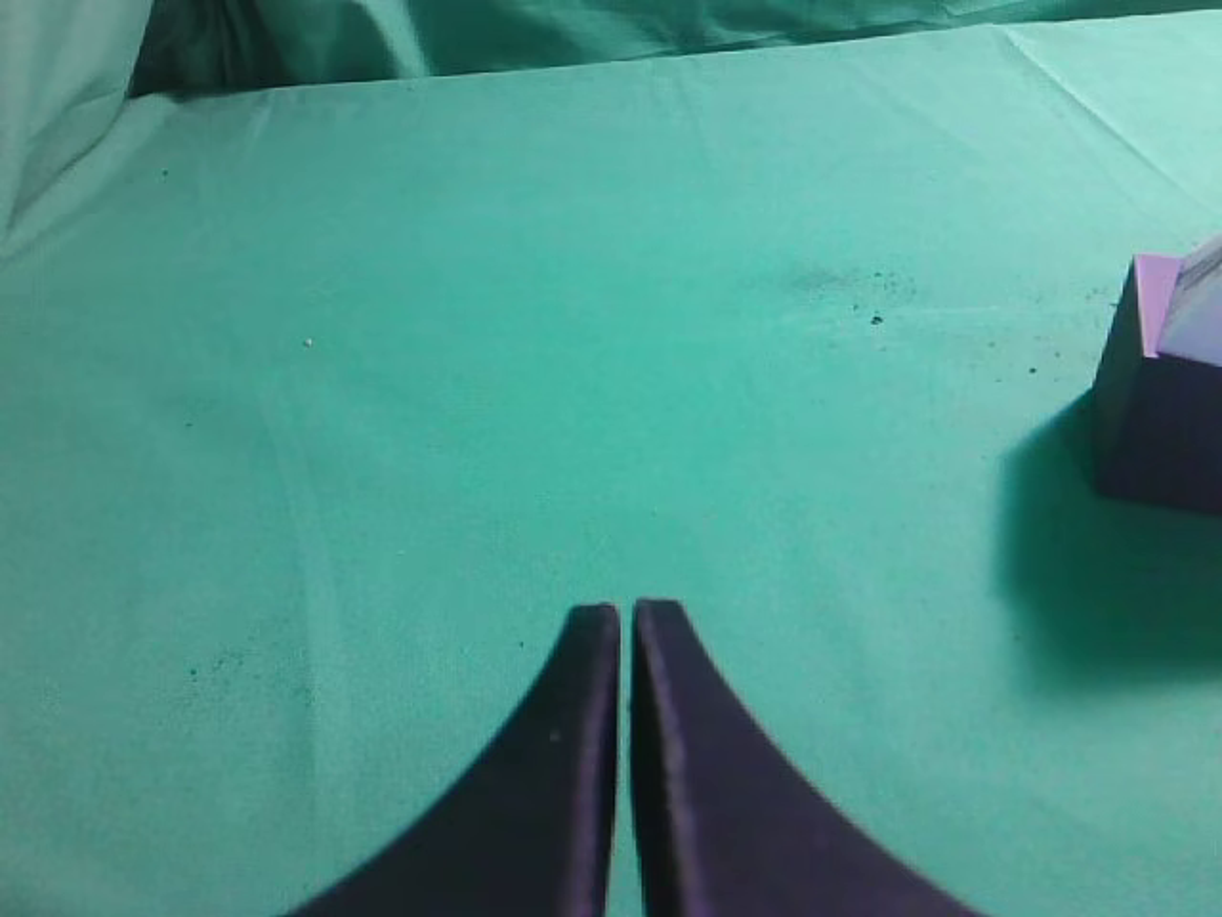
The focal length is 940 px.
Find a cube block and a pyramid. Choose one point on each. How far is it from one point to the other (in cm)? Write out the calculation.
Cube block: pixel (1159, 426), depth ≈ 29.8 cm
Pyramid: pixel (1198, 308), depth ≈ 29.1 cm
Offset across the image ≈ 3.7 cm
Depth offset = 29.8 − 29.1 = 0.7 cm
Distance = √(offset across the image² + depth offset²) = √(3.7² + 0.7²) = 3.8 cm
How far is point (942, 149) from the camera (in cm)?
52.6
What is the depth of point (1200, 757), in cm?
24.6
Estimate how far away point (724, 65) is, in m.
0.642
